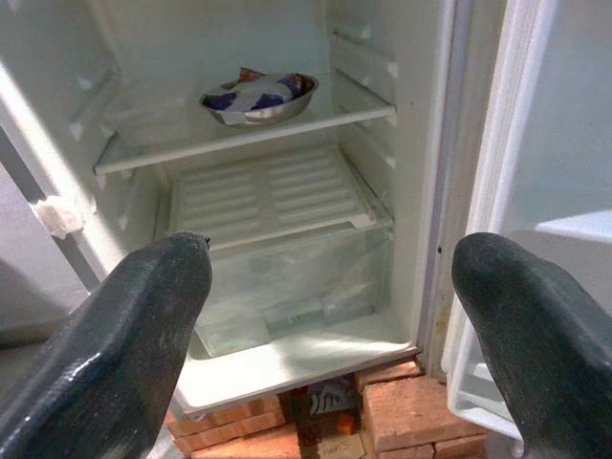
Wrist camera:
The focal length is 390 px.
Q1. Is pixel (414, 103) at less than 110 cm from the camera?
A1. yes

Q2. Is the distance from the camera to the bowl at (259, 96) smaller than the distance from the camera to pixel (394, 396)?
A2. yes

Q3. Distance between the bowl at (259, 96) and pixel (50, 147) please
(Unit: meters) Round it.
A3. A string stretched from the bowl at (259, 96) to pixel (50, 147) would measure 0.25 m.

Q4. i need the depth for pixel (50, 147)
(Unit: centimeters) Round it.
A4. Relative to the camera, pixel (50, 147) sits at a depth of 38 cm.

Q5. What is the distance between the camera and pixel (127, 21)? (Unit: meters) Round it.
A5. The camera is separated from pixel (127, 21) by 0.59 m.

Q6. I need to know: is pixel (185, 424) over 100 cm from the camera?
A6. no

